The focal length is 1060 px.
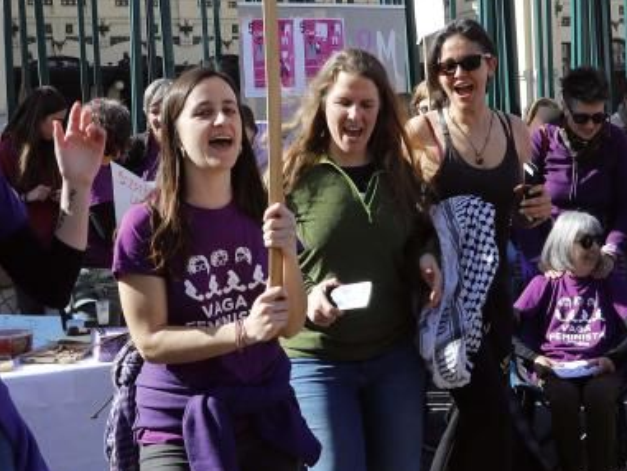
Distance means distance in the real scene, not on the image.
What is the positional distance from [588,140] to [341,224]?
254cm

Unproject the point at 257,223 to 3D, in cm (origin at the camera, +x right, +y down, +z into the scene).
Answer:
(-16, -4, 301)

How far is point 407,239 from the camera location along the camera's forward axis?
3515 millimetres

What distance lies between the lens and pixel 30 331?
4.19 m

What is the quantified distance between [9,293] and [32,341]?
1.62 meters

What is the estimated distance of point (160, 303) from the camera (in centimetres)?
277

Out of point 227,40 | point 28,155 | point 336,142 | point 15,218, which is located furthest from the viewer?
point 227,40

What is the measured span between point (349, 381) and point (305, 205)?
58cm

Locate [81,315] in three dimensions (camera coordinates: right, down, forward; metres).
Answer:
(-1.01, 0.35, 4.57)

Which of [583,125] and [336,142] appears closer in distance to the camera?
[336,142]

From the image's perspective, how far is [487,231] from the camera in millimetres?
3679

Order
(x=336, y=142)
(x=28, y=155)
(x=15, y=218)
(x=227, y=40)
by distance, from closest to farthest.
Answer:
(x=15, y=218) → (x=336, y=142) → (x=28, y=155) → (x=227, y=40)

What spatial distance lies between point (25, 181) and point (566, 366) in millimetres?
2578

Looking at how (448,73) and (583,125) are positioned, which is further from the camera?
(583,125)

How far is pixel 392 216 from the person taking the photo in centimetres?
347

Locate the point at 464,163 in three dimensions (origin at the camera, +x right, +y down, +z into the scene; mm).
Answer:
(523, -252, 3826)

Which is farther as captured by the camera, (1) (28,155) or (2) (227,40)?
(2) (227,40)

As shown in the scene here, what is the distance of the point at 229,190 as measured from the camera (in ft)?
9.79

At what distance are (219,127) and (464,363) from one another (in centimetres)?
122

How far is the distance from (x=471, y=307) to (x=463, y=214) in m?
0.32

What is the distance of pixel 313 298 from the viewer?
3194mm

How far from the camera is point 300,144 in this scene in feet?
11.6

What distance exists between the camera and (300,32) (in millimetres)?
4904
